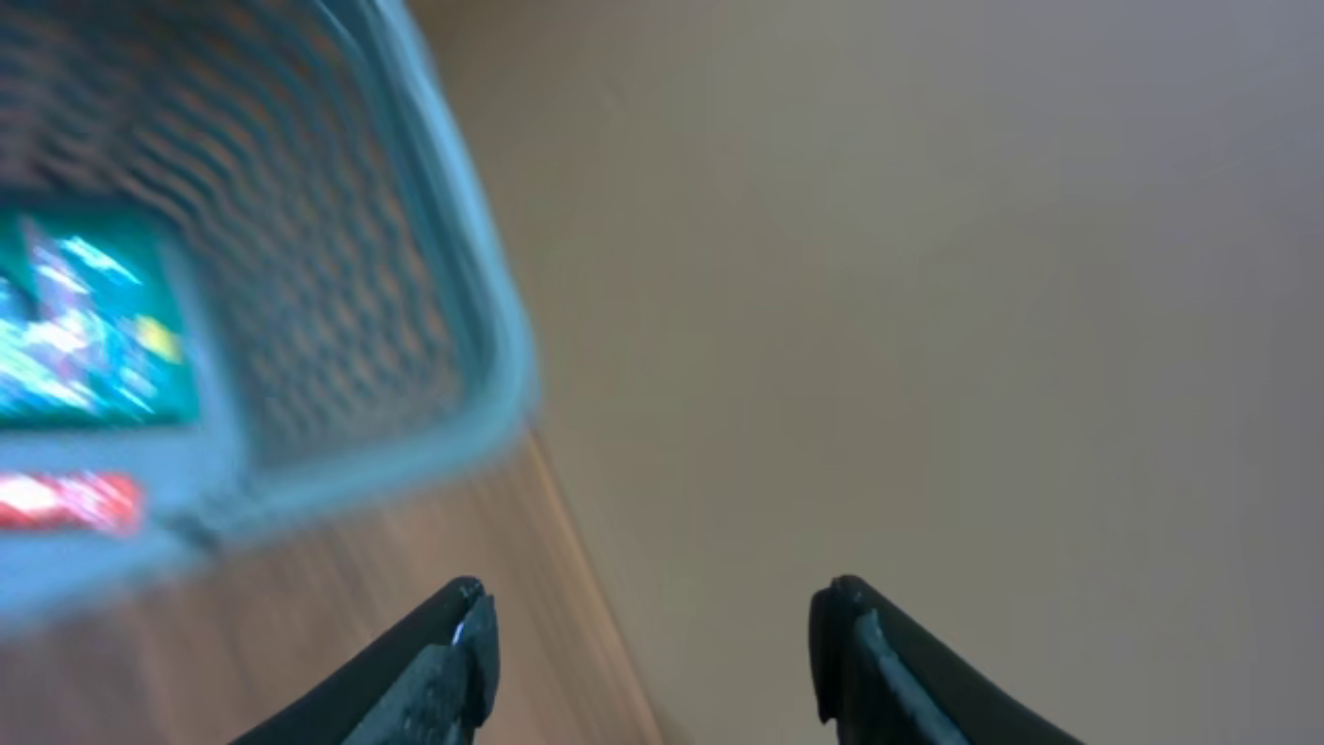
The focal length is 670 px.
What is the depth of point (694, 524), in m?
0.64
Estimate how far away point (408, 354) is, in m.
0.37
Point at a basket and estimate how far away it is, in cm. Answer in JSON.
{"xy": [241, 116], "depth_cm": 39.9}
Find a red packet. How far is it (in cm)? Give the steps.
Position in the image: (89, 499)
Edge pixels: (69, 529), (71, 475)
Apparent size = √((71 - 69)² + (529 - 475)²) = 54 px
True size ≈ 3.0 cm
Depth = focal length · true size / apparent size = 670 · 3.0 / 54 = 37.2 cm
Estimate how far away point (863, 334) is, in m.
0.51
